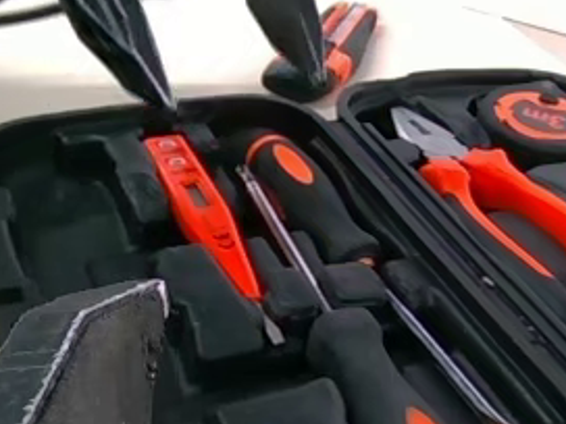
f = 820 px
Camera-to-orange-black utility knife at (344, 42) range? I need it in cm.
Looks like 48.9 cm.

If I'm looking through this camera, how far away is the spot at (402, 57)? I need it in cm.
Roughly 51.1 cm.

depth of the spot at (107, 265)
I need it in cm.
28.3 cm or so.

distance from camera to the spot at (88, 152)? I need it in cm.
I'd say 33.6 cm.

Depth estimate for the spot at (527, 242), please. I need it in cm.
It's about 30.3 cm away.

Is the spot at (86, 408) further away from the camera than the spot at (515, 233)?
No

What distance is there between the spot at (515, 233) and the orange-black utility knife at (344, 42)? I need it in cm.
It's about 21.7 cm.

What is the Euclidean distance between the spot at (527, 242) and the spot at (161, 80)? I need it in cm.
Roughly 14.5 cm in a straight line.

